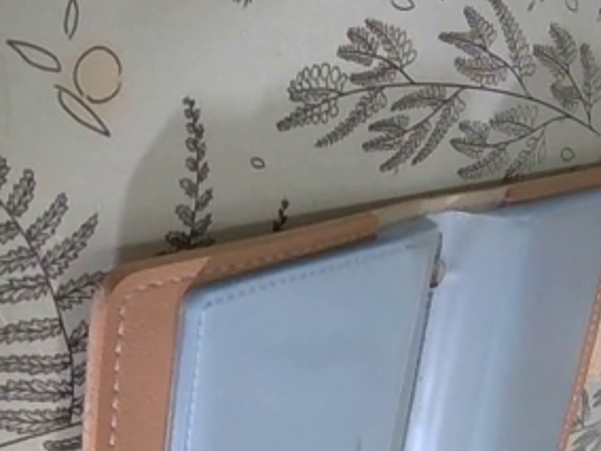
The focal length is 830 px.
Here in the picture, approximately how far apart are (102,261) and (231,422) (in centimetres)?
3.4

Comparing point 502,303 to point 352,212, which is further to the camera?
point 502,303

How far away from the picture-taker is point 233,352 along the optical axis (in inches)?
4.85

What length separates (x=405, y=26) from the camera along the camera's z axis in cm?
14.7

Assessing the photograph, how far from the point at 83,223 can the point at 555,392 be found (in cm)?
15.2

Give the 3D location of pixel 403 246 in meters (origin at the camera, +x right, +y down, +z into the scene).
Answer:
(0.017, 0.004, 0.149)

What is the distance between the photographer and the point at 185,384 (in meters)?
0.119

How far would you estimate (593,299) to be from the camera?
22.4cm

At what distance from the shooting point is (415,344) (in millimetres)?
165

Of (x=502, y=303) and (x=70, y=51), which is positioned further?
(x=502, y=303)

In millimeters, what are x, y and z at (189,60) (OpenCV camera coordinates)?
(-16, -23, 114)

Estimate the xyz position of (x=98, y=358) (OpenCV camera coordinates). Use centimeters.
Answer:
(-2.7, 1.8, 10.9)

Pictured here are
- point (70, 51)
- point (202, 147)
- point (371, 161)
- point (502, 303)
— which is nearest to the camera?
point (70, 51)

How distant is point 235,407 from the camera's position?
0.417 feet

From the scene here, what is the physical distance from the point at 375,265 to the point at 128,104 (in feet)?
0.180

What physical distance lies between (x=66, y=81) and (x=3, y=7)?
0.041 ft

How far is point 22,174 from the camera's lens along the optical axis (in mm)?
99

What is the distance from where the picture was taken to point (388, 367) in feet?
0.516

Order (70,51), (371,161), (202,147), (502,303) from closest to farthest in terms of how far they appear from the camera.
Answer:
(70,51) → (202,147) → (371,161) → (502,303)

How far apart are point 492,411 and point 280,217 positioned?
84mm

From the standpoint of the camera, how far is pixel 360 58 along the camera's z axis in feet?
0.462

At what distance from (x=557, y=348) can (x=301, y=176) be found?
10.4cm
